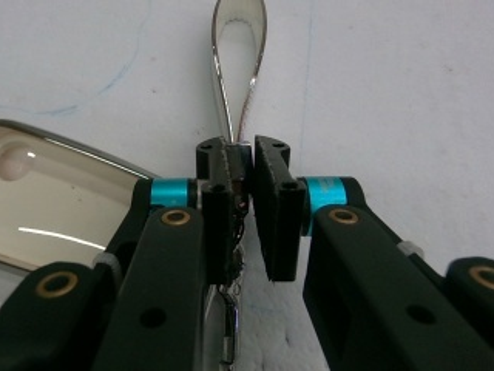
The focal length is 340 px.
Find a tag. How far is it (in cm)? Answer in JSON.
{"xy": [33, 201], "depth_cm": 10.8}
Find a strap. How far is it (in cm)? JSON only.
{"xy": [218, 76], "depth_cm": 12.7}
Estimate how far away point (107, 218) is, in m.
0.107
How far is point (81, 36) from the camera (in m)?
0.137
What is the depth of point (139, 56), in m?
0.135
